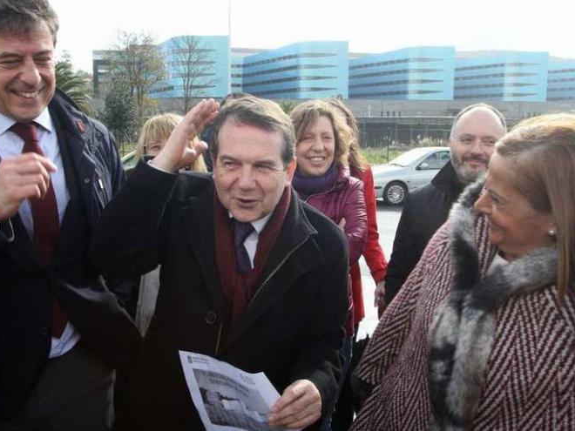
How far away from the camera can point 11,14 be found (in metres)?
1.67

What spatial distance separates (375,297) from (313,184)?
0.90 metres

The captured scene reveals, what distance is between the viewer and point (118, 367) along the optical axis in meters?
2.06

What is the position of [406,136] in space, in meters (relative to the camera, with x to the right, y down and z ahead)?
(8.99, -6.01, 43.85)

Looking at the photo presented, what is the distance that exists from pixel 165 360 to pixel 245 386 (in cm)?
36

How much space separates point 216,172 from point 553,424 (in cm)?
130

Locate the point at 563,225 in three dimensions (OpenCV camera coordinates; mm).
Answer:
(783, 30, 1664)

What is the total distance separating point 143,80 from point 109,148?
26.4 meters

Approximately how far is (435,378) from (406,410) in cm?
27

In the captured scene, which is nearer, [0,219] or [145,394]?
[0,219]

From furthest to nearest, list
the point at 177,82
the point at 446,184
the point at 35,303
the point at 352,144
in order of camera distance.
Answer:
1. the point at 177,82
2. the point at 352,144
3. the point at 446,184
4. the point at 35,303

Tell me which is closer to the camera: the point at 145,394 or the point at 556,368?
the point at 556,368

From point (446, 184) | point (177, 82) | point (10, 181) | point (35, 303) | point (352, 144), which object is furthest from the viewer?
point (177, 82)

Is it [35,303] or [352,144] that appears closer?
[35,303]

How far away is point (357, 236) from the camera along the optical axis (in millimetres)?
3414

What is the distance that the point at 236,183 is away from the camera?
75.4 inches

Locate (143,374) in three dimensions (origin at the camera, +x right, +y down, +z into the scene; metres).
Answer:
(-0.51, 0.56, 1.99)

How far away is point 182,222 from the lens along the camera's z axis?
199cm

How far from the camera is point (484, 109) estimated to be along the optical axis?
3.28 metres

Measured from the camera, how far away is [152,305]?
2.71 metres

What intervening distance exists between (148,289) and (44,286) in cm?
95

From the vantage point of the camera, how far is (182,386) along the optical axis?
1.97 metres

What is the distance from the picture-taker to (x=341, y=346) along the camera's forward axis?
212cm
